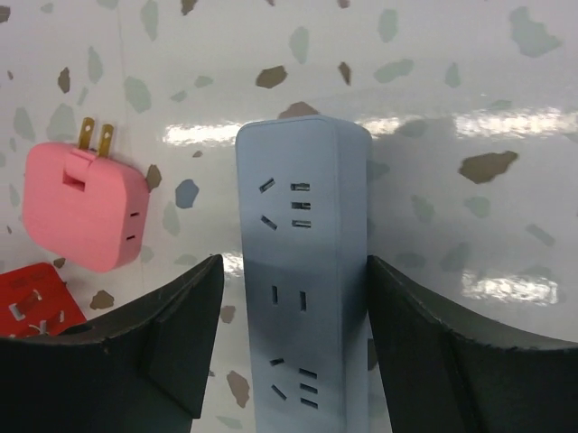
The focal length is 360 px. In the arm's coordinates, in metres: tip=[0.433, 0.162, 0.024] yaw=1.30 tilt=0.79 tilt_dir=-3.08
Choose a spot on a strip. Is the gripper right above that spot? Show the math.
Strip: at (302, 271)
Going straight down, the gripper lands at: (292, 264)
Offset right in the image ~ 0.012 m
Offset up in the image ~ 0.004 m
Image right, in the arm's axes = (cos(yaw), sin(yaw)) = (cos(1.30), sin(1.30)) = (0.267, 0.964)
Image up, in the arm's axes = (-sin(yaw), cos(yaw)) = (-0.964, 0.267)
Move = offset right * image right + offset up * image up = 0.012 * (0.267, 0.964) + 0.004 * (-0.964, 0.267) = (-0.001, 0.013) m
New position = tip + move = (0.433, 0.162) + (-0.001, 0.013) = (0.432, 0.175) m
Length of the move = sqrt((-0.001)**2 + 0.013**2) = 0.013 m
Lined up (within 0.02 m)? 0.013 < 0.02, so yes
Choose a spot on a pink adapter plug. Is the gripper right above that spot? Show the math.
Pink adapter plug: at (86, 212)
Going straight down, the gripper lands at: (292, 264)
Offset right in the image ~ -0.107 m
Offset up in the image ~ 0.019 m
Image right, in the arm's axes = (cos(yaw), sin(yaw)) = (cos(1.30), sin(1.30)) = (0.267, 0.964)
Image up, in the arm's axes = (-sin(yaw), cos(yaw)) = (-0.964, 0.267)
Move = offset right * image right + offset up * image up = -0.107 * (0.267, 0.964) + 0.019 * (-0.964, 0.267) = (-0.047, -0.098) m
New position = tip + move = (0.433, 0.162) + (-0.047, -0.098) = (0.386, 0.064) m
Length of the move = sqrt((-0.047)**2 + (-0.098)**2) = 0.109 m
Lined up (within 0.02 m)? 0.109 >= 0.02, so no
